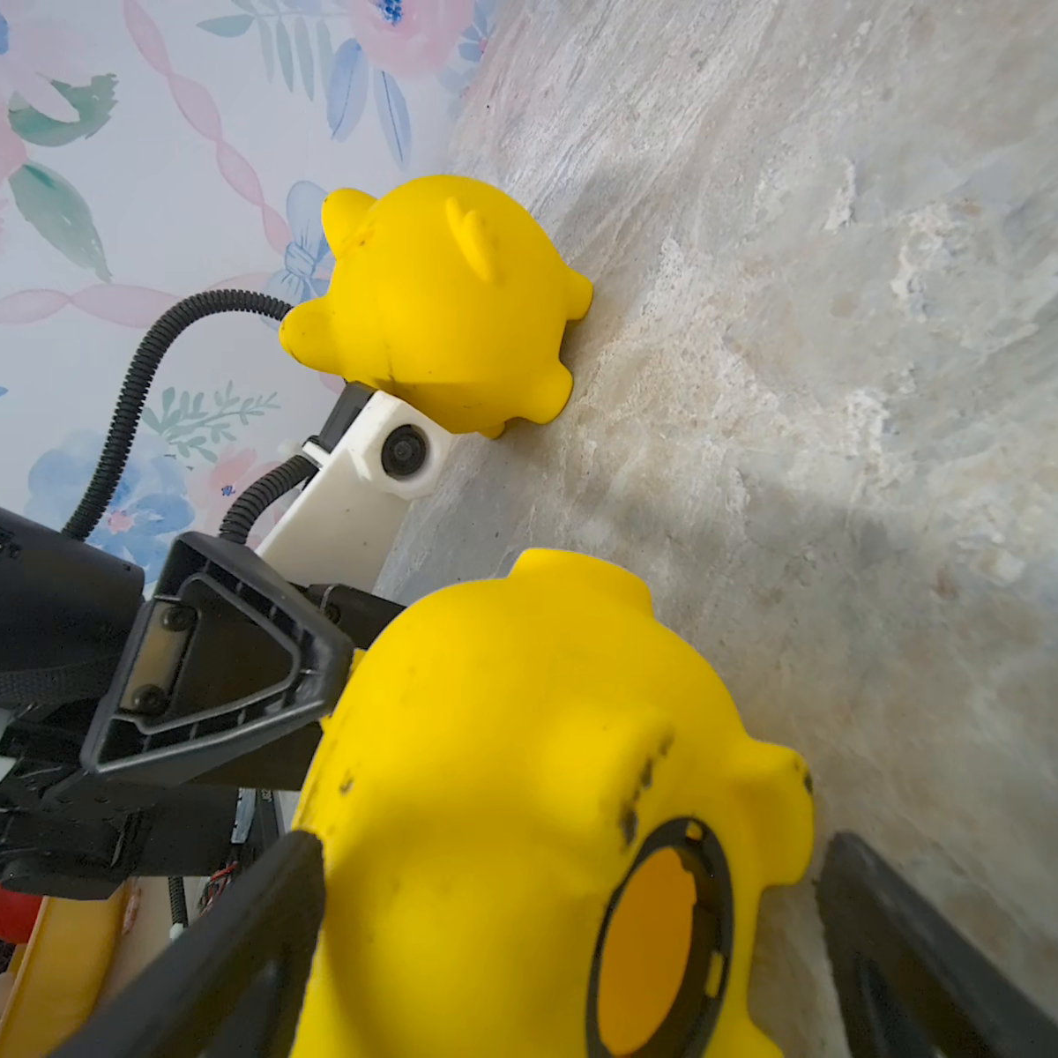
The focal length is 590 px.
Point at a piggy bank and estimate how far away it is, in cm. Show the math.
Location: (454, 295)
Edge pixels: (335, 261), (561, 340)
Size in pixels = √((561 - 335)² + (340 - 261)²) = 239 px
Actual size ≈ 9.6 cm
Depth = focal length · actual size / size in pixels = 590 · 9.6 / 239 = 23.7 cm
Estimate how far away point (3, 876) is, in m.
0.309
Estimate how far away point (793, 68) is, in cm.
22.7
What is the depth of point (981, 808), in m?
0.118
